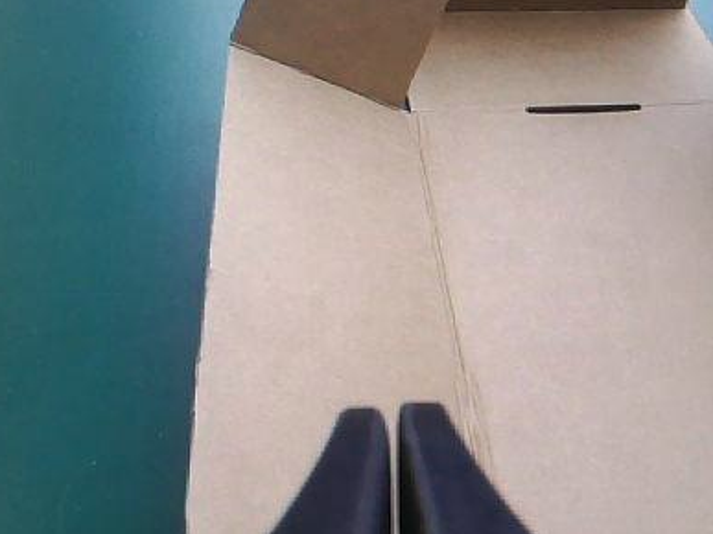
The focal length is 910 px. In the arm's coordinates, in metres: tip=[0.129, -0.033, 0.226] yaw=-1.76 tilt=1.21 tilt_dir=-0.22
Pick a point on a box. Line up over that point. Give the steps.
Box: at (682, 301)
Going straight down, the gripper lands: below the image
Gap right in the image ≈ 0.136 m
Gap up in the image ≈ 0.191 m
Image right, in the arm's axes = (cos(yaw), sin(yaw)) = (cos(-1.76), sin(-1.76)) = (-0.188, -0.982)
Image up, in the arm's axes = (-sin(yaw), cos(yaw)) = (0.982, -0.188)
Move = gap right × image right + gap up × image up = 0.136 × (-0.188, -0.982) + 0.191 × (0.982, -0.188) = (0.162, -0.169) m
Goal = tip + move = (0.129, -0.033) + (0.162, -0.169) = (0.291, -0.202) m
Distance to move = √(0.162² + (-0.169)²) = 0.234 m
Lined up to begin with (within 0.02 m)? 0.234 ≥ 0.02, so no
